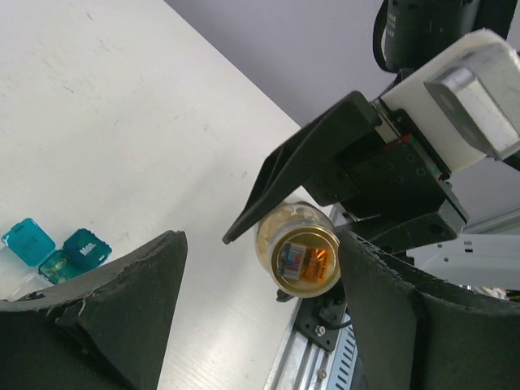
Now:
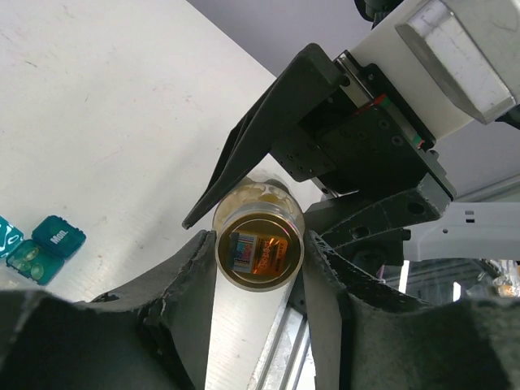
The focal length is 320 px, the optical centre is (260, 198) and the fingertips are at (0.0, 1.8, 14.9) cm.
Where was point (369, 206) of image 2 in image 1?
[394, 227]
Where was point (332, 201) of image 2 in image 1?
[353, 224]
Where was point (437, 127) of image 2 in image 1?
[453, 162]
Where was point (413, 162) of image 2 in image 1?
[433, 190]
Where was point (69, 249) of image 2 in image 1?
[95, 261]
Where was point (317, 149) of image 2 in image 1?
[345, 178]
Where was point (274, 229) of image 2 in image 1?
[319, 241]
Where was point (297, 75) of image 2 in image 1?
[341, 115]
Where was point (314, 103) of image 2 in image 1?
[354, 138]
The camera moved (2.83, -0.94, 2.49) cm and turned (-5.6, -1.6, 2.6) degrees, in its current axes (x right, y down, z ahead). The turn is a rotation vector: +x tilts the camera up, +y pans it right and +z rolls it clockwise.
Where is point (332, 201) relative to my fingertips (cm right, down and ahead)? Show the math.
Same point in image 1: (353, 224)
Lens distortion: small
Corrected for the turn = (353, 224) rotated by (5.6, 1.6, -2.6) degrees = (363, 188)
Shift in x = 363 − 332 = 31 px
Pixels from centre = 363 − 260 = 103 px
Depth = (focal length × move right − pixels from centre × move ahead) ÷ shift = (320 × 2.83 − 103 × 2.49) ÷ 31 = (905.6 − 256.47) ÷ 31 = 649.13 ÷ 31 = 20.9 cm
Right of the camera = (x − centre x) × depth ÷ focal length = (332 − 260) × 20.9 ÷ 320 = 4.7 cm
Down from the camera = (y − centre y) × depth ÷ focal length = (201 − 198) × 20.9 ÷ 320 = 0.2 cm
Offset = (right, down, depth) − fingertips = (4.7, 0.2, 20.9) − (0.0, 1.8, 14.9) = (4.7, -1.6, 6.0) cm
Between the fingers? no
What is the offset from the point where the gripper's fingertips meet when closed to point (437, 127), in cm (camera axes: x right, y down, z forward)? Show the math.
Same point in image 1: (453, 162)
Lens distortion: small
Corrected for the turn = (453, 162) rotated by (5.6, 1.6, -2.6) degrees = (466, 120)
Shift in x = 466 − 437 = 29 px
Pixels from centre = 466 − 260 = 206 px
Depth = (focal length × move right − pixels from centre × move ahead) ÷ shift = (320 × 2.83 − 206 × 2.49) ÷ 29 = (905.6 − 512.94) ÷ 29 = 392.66 ÷ 29 = 13.5 cm
Right of the camera = (x − centre x) × depth ÷ focal length = (437 − 260) × 13.5 ÷ 320 = 7.5 cm
Down from the camera = (y − centre y) × depth ÷ focal length = (127 − 198) × 13.5 ÷ 320 = -3.0 cm
Offset = (right, down, depth) − fingertips = (7.5, -3.0, 13.5) − (0.0, 1.8, 14.9) = (7.5, -4.8, -1.4) cm
Between the fingers? no
